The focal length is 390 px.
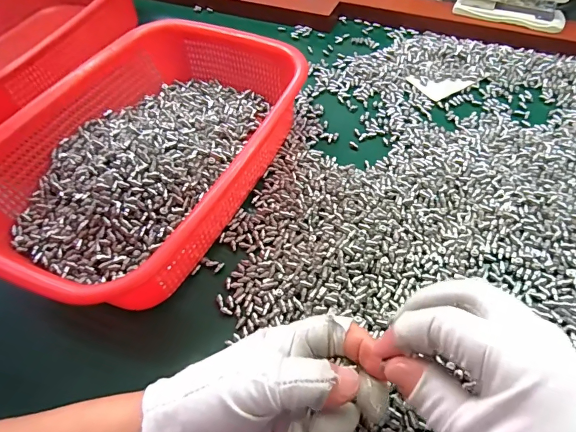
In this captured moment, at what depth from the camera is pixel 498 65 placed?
0.415 meters

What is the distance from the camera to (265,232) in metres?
0.336

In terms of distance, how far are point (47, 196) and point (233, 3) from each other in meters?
0.375

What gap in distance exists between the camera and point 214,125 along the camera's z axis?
394 mm

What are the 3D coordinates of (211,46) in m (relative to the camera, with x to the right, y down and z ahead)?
(-0.080, -0.183, 0.415)

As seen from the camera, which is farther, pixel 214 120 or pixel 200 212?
pixel 214 120

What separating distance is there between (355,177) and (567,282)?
0.609ft

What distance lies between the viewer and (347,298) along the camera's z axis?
29.0 cm

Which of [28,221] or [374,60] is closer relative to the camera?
[28,221]

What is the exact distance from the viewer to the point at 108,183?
333mm

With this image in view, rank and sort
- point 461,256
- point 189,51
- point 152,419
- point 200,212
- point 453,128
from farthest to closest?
point 189,51
point 453,128
point 461,256
point 200,212
point 152,419

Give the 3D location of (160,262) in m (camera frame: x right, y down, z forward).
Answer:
(-0.078, 0.028, 0.253)

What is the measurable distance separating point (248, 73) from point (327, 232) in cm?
21.1

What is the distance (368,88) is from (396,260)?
0.717ft

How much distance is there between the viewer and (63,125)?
375 mm

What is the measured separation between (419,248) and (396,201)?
0.151 ft

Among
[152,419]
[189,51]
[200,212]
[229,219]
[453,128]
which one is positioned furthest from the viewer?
[189,51]

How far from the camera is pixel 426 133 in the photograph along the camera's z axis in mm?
376

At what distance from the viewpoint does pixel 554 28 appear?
408 millimetres

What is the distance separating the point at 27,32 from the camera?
58.9cm

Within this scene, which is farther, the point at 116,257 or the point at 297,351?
the point at 116,257

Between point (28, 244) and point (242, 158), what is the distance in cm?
19.8

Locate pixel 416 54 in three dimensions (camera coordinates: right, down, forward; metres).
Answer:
(0.152, -0.192, 0.436)
